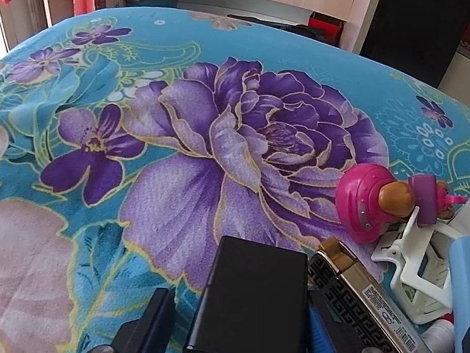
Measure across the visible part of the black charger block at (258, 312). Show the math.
Actual size ≈ 3.9 cm
Edges: (200, 299), (306, 323)
Size in pixels = √((306 − 200)² + (323 − 299)²) = 109 px
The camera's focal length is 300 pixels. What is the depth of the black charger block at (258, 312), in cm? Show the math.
Depth = focal length × actual size ÷ size in pixels = 300 × 3.9 ÷ 109 = 10.7 cm
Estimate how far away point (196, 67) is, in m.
0.24
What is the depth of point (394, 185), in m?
0.13
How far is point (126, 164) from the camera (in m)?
0.17
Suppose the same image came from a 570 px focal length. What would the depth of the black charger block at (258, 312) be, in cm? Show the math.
Depth = focal length × actual size ÷ size in pixels = 570 × 3.9 ÷ 109 = 20.4 cm
